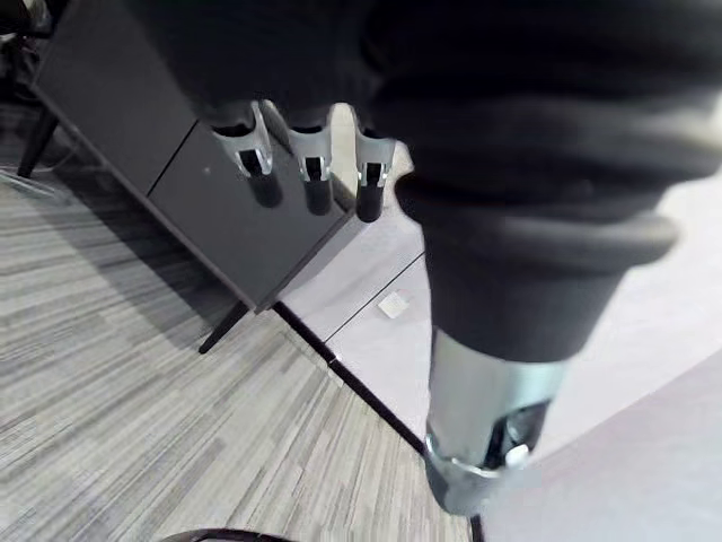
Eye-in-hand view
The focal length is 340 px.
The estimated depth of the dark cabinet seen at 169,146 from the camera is 67.8 cm.
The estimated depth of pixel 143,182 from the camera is 71.0 cm.
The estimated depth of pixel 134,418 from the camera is 65.6 cm.
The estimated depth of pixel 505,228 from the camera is 6.1 cm.
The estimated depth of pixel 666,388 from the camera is 106.1 cm.
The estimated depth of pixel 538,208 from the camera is 5.7 cm.
